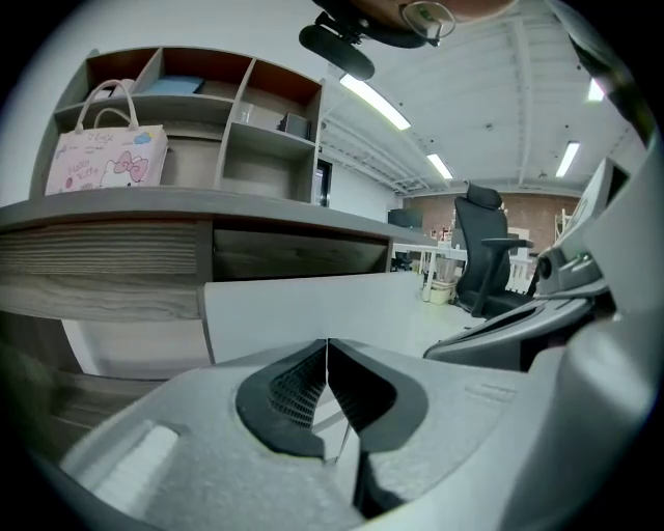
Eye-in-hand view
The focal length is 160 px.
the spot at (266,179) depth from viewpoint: 44.9 cm.
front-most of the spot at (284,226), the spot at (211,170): The spot at (284,226).
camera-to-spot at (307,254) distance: 15.0 cm.
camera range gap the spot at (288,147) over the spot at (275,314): 29.5 cm.
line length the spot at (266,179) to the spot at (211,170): 17.1 cm.
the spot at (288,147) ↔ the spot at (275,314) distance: 49.2 cm.
